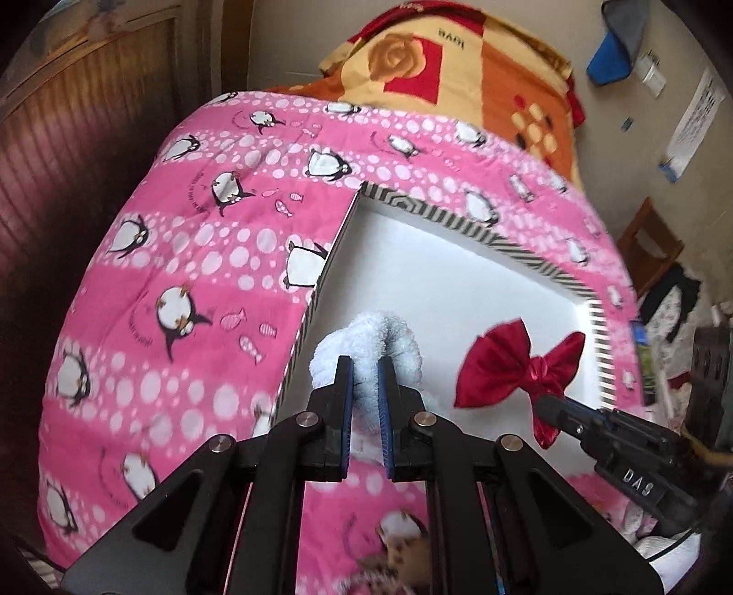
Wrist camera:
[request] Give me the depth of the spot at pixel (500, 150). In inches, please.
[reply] about 14.0 in
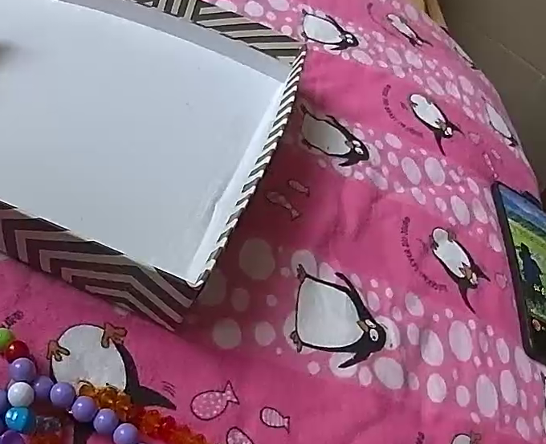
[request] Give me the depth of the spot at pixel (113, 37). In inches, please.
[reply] about 12.5 in
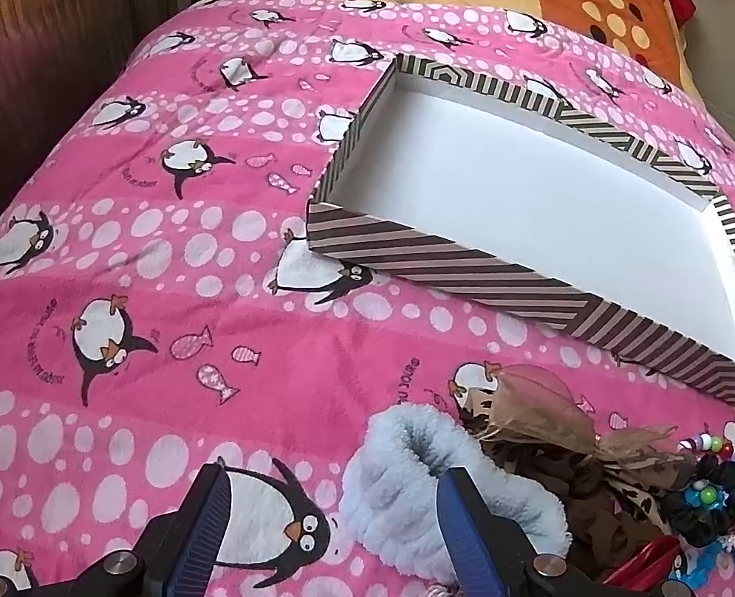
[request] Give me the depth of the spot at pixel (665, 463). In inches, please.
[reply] about 6.7 in
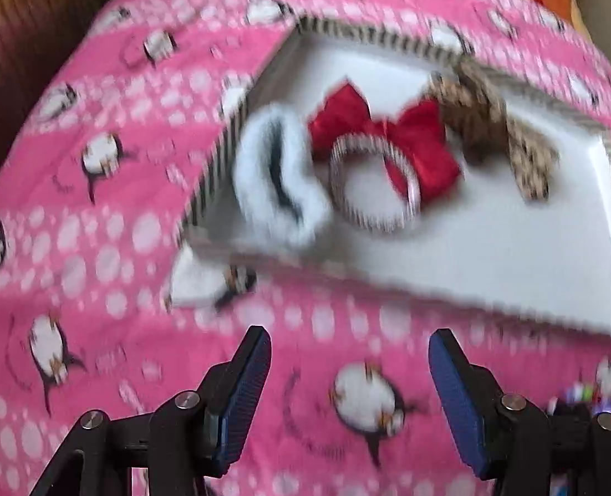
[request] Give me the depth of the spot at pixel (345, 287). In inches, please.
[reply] about 6.6 in
